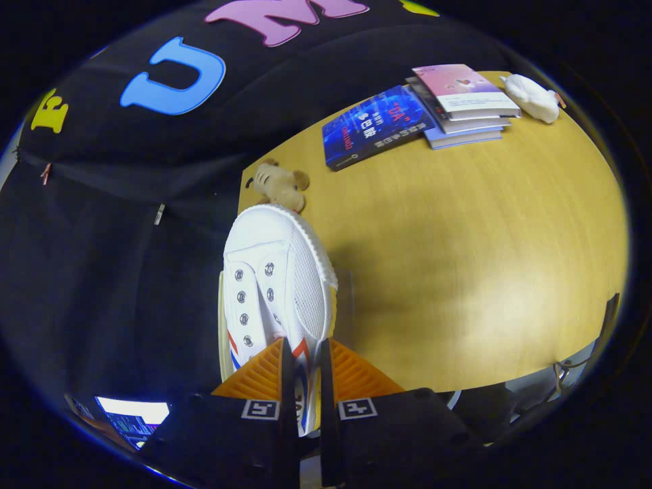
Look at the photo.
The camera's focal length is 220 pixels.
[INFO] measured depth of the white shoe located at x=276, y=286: 13.5 centimetres
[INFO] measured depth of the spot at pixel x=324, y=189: 53.5 centimetres
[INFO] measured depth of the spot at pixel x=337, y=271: 46.0 centimetres
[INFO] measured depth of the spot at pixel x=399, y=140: 40.0 centimetres
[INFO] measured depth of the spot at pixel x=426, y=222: 37.0 centimetres
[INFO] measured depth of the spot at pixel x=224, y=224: 103.1 centimetres
